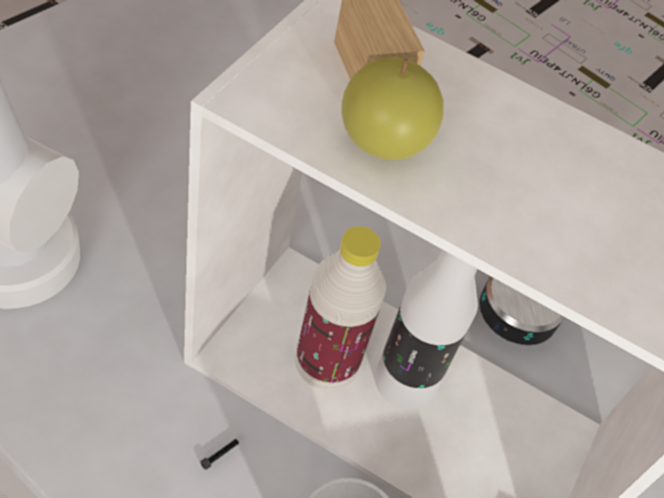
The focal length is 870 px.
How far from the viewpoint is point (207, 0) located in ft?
3.668

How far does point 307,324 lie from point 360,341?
4.7 centimetres

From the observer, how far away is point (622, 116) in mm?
2141

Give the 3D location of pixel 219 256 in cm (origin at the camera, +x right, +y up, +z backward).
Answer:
(-9.1, -0.6, -71.5)

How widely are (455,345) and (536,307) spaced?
0.565 ft

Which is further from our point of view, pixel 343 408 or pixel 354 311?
pixel 343 408

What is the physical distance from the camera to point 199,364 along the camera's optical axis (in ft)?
2.604

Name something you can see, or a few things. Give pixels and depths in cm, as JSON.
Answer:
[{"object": "bolt", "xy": [218, 455], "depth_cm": 74.5}, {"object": "bottle", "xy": [341, 311], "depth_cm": 69.4}, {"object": "block", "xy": [374, 34], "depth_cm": 55.4}]

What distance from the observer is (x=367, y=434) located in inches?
30.52

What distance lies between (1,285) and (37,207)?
94mm

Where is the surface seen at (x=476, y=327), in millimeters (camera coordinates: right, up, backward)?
(146, -79, -872)

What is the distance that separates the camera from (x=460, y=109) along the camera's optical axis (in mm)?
579

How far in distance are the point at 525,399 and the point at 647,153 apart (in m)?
0.319

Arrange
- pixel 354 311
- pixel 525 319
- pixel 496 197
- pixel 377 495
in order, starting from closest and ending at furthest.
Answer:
pixel 496 197 → pixel 377 495 → pixel 354 311 → pixel 525 319

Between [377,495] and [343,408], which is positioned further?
[343,408]

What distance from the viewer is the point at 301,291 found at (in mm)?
858

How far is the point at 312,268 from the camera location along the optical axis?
2.878ft

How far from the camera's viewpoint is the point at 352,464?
2.505ft
